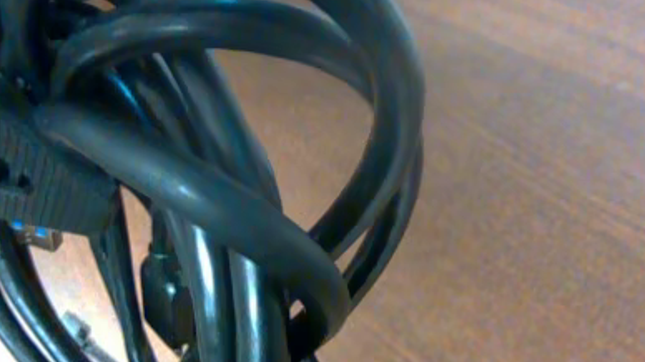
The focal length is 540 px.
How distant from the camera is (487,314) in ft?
1.026

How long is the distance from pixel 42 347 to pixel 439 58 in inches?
15.67

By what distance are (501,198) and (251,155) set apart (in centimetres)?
30.2

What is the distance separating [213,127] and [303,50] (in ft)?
0.059

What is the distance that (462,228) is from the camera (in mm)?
351

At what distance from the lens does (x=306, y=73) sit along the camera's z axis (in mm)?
486

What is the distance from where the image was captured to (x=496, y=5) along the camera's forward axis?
486 millimetres

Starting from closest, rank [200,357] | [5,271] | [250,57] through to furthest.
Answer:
[200,357] < [5,271] < [250,57]

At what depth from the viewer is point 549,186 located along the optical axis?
35.7cm

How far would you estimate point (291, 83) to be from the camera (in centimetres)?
48.3

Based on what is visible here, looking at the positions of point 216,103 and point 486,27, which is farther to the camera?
point 486,27

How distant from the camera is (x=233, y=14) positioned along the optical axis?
0.072m

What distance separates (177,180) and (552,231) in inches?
12.14

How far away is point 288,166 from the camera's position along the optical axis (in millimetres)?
419

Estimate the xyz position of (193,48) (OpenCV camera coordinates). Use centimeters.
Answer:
(-1.9, -1.9, 7.7)

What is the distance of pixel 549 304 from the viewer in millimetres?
309

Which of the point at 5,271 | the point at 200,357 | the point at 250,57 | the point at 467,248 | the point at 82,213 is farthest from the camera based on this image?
the point at 250,57

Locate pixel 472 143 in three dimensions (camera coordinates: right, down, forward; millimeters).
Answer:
(105, -26, 394)

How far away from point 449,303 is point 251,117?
23.3 cm

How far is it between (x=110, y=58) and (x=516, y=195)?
322mm

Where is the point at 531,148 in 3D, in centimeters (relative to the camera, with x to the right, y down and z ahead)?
(13.9, -2.2, 37.9)

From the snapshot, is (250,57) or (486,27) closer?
(486,27)

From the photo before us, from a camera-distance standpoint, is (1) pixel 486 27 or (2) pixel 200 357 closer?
(2) pixel 200 357
